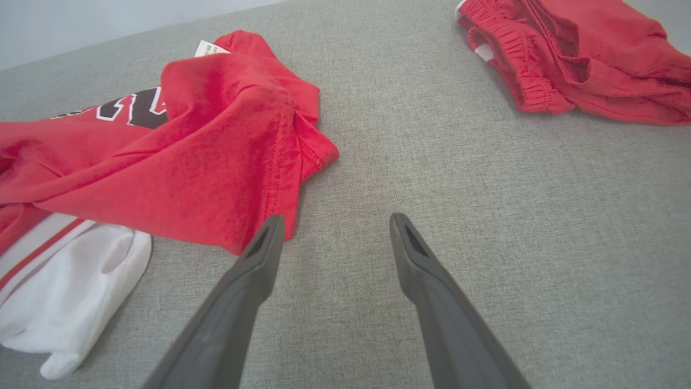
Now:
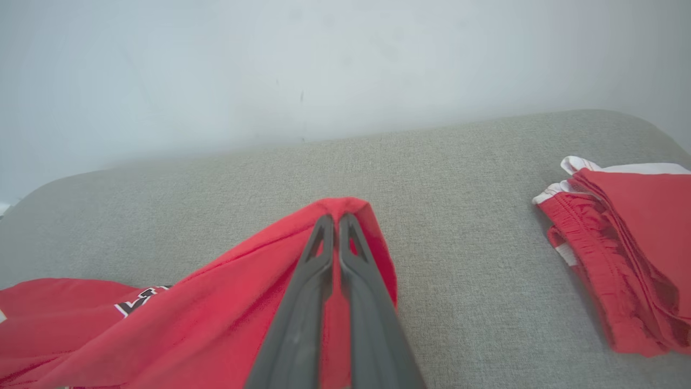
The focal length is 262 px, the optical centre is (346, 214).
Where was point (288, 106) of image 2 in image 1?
out of view
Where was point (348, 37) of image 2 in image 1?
out of view
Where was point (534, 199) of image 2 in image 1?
[456, 8]
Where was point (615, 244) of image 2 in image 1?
[526, 18]
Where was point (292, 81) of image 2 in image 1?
out of view
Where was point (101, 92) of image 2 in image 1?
out of view
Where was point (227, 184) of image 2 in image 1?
[140, 45]
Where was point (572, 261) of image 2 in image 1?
[489, 57]
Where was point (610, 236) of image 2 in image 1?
[523, 16]
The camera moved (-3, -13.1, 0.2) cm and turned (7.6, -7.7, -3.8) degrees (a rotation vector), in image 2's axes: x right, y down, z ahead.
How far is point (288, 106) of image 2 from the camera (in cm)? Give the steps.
Match in image 1: out of view, so can't triangulate
Depth ≈ 47.9 cm
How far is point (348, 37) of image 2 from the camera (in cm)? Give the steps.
Match in image 1: out of view, so can't triangulate
Depth ≈ 38.6 cm
